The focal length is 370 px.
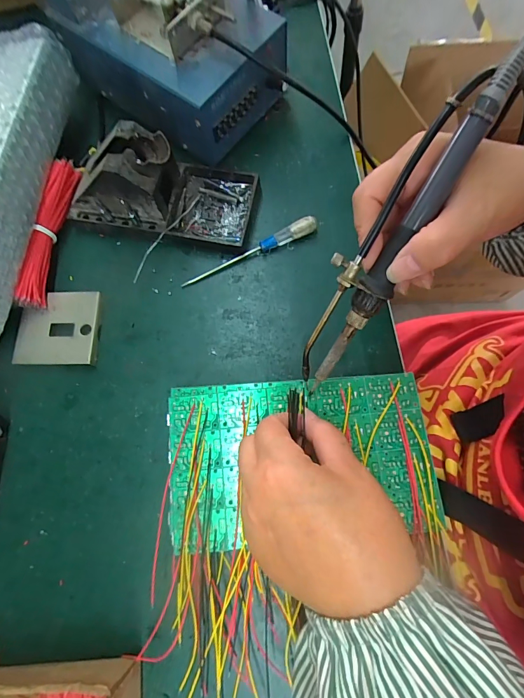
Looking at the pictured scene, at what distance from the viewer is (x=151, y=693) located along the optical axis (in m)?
0.241

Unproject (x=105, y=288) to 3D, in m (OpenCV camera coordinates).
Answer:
(-0.138, -0.053, 0.322)

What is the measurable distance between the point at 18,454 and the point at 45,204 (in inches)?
8.19

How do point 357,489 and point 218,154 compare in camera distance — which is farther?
point 218,154

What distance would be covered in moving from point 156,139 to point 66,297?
0.485 feet

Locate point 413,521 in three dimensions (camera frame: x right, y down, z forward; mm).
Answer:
(96, 110, 233)

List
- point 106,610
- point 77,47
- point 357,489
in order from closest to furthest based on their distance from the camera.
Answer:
point 357,489, point 106,610, point 77,47

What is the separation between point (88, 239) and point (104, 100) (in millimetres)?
158

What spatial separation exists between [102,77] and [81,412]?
311mm

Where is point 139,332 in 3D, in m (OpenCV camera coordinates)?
(-0.103, -0.014, 0.309)

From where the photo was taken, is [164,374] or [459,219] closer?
[459,219]

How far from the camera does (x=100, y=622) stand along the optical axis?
0.831 feet

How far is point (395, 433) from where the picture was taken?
0.248 metres

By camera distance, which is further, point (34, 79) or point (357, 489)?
point (34, 79)

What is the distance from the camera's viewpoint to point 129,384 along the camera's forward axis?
29.7 cm

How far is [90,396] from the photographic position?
0.969 ft

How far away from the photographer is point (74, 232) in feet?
1.094

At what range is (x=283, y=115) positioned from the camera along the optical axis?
0.368 m

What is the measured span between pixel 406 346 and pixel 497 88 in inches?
11.11

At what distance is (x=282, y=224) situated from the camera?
331mm

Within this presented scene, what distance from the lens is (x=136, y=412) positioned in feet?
0.955

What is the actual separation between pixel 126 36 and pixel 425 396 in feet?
1.348

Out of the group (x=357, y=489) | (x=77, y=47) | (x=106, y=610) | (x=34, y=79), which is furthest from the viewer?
(x=77, y=47)
